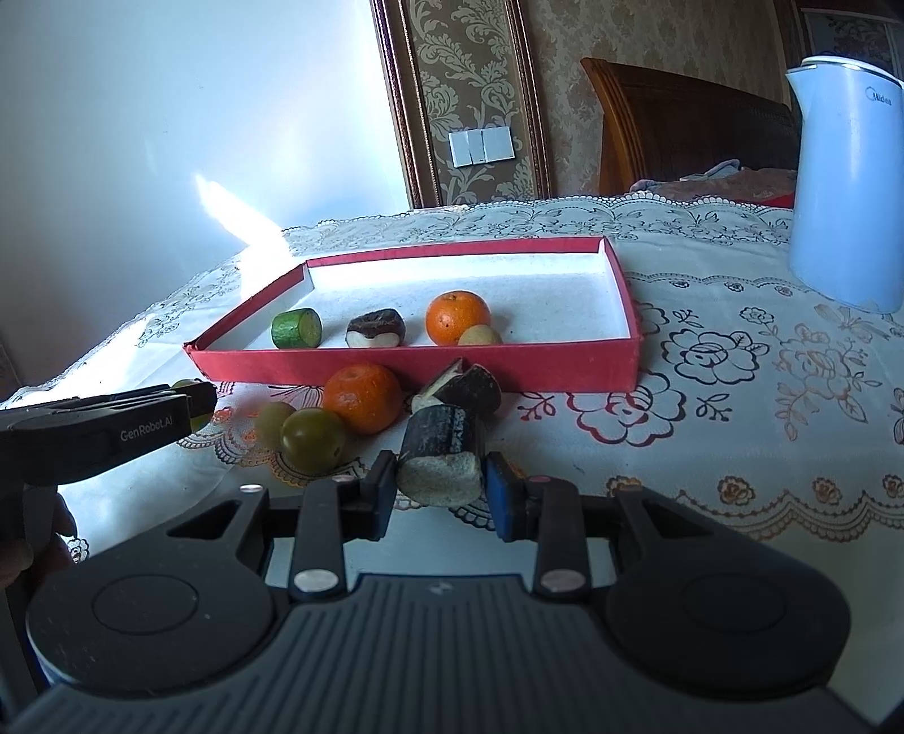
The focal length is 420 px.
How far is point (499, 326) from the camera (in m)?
0.30
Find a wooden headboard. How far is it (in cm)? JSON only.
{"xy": [666, 126], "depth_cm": 108.7}
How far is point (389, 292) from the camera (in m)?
0.40
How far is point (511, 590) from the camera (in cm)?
5.4
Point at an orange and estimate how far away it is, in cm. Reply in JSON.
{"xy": [365, 396], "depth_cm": 21.5}
